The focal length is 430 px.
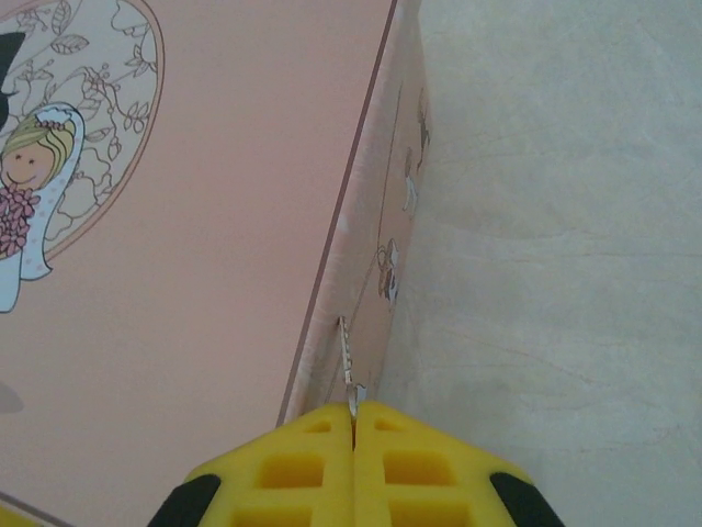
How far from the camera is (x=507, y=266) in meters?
0.17

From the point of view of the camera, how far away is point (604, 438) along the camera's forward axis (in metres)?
0.15

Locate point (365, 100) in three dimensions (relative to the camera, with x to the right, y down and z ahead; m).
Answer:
(0.005, -0.044, 0.115)

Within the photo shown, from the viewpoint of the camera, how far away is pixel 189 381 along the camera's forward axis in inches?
4.18

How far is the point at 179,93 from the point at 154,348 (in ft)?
0.25

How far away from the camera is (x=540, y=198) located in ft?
0.58

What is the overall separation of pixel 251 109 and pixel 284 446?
9.2 cm

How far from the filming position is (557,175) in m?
0.18

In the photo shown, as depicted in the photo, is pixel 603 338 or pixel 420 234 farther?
pixel 420 234

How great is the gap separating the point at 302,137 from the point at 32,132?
9.4 centimetres

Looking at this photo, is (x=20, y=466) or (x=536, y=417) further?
(x=536, y=417)

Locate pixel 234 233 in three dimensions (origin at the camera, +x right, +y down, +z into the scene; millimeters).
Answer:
(-30, -8, 114)

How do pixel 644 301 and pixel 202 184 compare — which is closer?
pixel 202 184

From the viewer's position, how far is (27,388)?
118mm

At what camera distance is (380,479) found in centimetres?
6.3

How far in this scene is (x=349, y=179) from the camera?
11.1 cm

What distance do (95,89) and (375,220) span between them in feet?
0.33

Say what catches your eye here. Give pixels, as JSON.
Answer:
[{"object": "thin silvery metal key", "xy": [349, 368]}]
